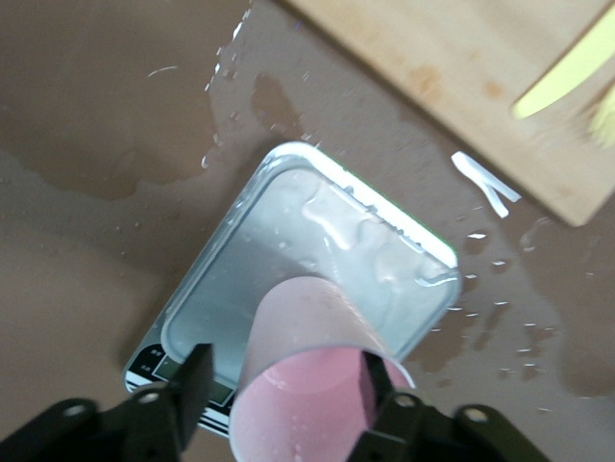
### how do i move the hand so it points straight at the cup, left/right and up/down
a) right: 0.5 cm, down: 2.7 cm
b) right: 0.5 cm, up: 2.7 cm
a

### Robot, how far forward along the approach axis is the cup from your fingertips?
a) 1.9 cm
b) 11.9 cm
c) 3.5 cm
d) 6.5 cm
a

